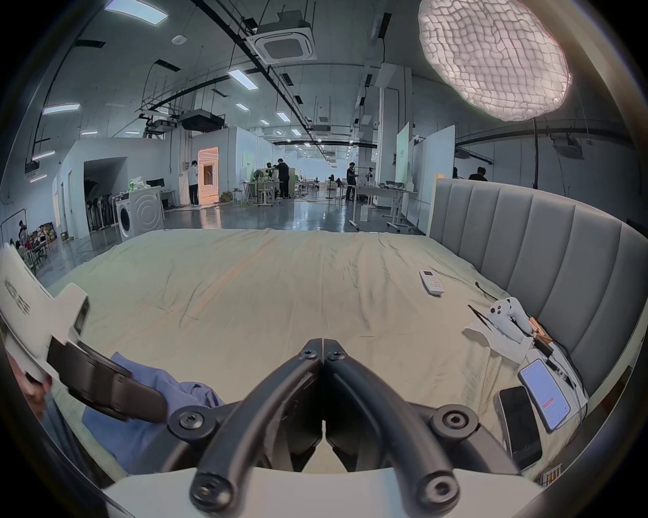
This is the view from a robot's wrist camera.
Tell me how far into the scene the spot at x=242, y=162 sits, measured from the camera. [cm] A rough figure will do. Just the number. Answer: 614
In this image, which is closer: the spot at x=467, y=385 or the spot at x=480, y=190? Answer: spot at x=467, y=385
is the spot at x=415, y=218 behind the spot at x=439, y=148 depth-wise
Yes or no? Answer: yes
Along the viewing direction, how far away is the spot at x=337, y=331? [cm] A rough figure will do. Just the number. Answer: 35
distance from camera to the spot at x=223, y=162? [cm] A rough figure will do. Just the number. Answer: 594
